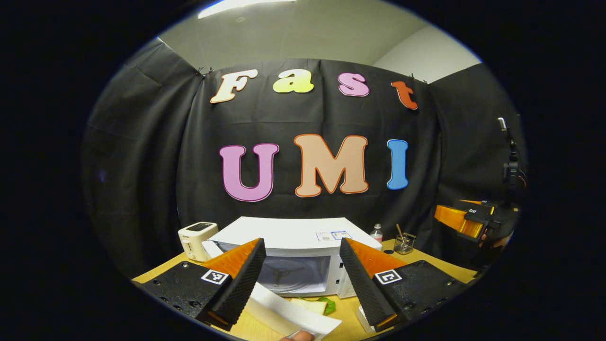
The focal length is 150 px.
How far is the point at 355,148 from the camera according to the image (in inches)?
25.07

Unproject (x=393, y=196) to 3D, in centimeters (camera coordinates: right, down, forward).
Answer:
(45.8, 13.5, 66.4)

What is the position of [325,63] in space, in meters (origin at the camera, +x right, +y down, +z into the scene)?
(0.145, -0.802, 0.725)

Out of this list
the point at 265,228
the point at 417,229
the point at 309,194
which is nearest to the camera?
the point at 265,228

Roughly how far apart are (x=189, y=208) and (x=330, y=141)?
2.687 ft

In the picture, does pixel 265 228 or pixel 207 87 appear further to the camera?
pixel 207 87

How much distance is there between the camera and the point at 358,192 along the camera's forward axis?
634 millimetres

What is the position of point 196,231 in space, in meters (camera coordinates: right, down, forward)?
(-0.438, 0.271, 0.462)

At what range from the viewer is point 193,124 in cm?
67.0

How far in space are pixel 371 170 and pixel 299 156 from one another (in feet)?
1.107

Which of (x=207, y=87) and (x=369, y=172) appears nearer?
(x=369, y=172)

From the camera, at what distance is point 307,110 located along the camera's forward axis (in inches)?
26.22

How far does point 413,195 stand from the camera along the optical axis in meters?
0.656

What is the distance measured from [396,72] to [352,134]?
2.778ft

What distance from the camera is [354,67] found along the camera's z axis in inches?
28.84

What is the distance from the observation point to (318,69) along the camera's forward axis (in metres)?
0.719

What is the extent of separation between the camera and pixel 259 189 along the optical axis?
0.632 meters

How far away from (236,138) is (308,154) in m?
0.355

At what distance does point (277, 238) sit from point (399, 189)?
655 mm

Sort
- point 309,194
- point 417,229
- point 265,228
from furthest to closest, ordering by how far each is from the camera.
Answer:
point 417,229 > point 309,194 > point 265,228

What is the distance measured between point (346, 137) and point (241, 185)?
1.734ft

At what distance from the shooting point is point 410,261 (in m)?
0.418
